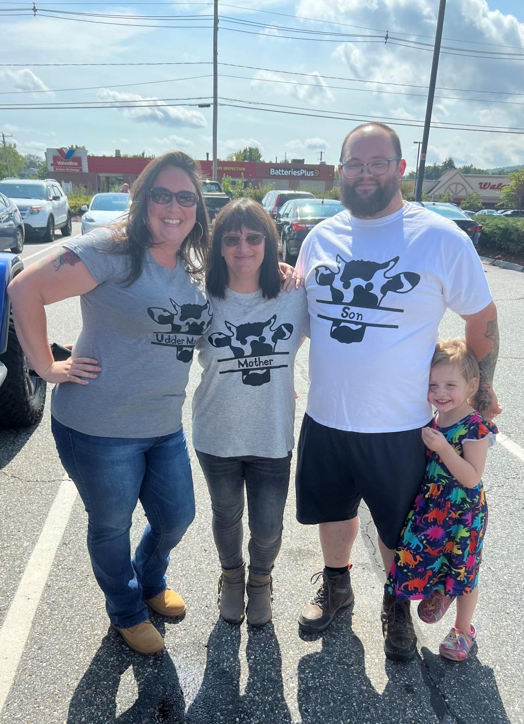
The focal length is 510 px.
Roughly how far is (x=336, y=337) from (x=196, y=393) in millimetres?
637

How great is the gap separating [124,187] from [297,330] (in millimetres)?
9444

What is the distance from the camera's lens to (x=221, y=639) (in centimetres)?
222

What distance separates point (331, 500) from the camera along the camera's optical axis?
2.29 m

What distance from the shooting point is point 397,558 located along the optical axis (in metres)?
2.15

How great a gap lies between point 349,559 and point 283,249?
10302 millimetres

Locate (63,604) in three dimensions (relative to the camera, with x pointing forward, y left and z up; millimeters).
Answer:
(2361, 917, -1119)

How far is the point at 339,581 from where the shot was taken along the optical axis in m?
2.39

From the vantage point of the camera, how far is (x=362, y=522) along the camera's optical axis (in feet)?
10.2

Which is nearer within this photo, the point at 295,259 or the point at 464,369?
the point at 464,369

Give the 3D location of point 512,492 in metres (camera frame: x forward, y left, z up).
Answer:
(3.35, -1.64, -0.86)

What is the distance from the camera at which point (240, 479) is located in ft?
7.37

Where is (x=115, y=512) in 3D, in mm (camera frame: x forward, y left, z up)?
(1962, 561, -575)

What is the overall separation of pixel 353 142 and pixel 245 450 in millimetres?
1399

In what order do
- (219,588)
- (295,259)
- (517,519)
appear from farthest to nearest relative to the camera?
(295,259), (517,519), (219,588)

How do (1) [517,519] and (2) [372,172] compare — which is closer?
(2) [372,172]

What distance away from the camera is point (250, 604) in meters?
2.33

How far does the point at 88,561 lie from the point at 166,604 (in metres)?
0.58

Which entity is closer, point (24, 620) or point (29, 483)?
point (24, 620)

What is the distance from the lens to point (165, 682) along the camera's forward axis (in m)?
2.01

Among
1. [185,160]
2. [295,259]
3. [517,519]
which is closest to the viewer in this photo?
[185,160]

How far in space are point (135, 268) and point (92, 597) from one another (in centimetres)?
160

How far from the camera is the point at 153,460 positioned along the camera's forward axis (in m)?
2.08
